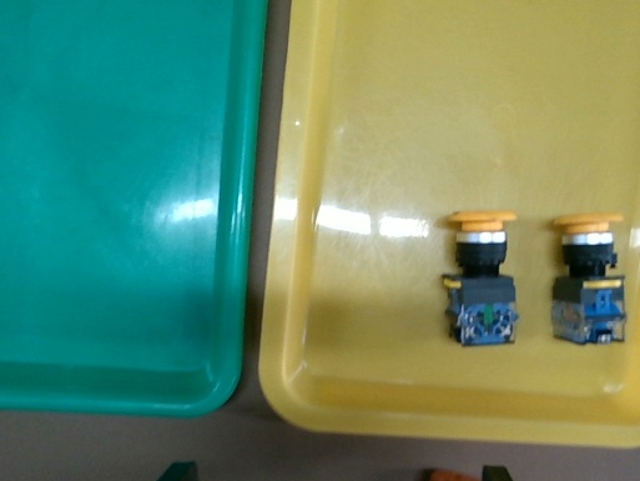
Which direction, right or left, takes the gripper farther from the green tray at pixel x=116, y=105?
right
Which direction, right or left, would a robot push the green tray at pixel x=116, y=105 to get it to the yellow tray at pixel x=429, y=109?
right
